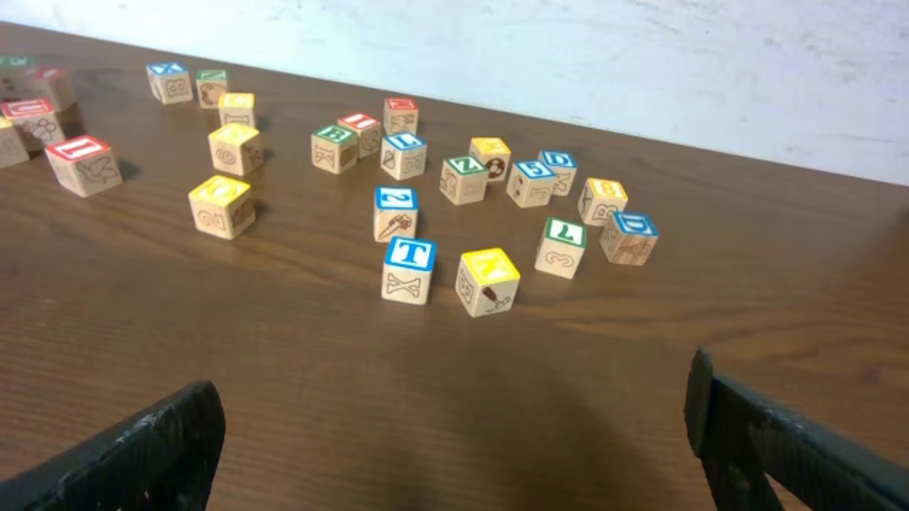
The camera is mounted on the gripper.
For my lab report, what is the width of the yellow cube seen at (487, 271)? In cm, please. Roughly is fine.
4 cm.
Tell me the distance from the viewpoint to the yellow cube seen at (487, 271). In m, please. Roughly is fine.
0.29 m.
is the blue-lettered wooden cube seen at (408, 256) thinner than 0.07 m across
Yep.
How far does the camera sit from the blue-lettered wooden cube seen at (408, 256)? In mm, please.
286 mm.
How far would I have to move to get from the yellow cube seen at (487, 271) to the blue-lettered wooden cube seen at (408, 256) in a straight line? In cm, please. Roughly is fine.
5 cm.
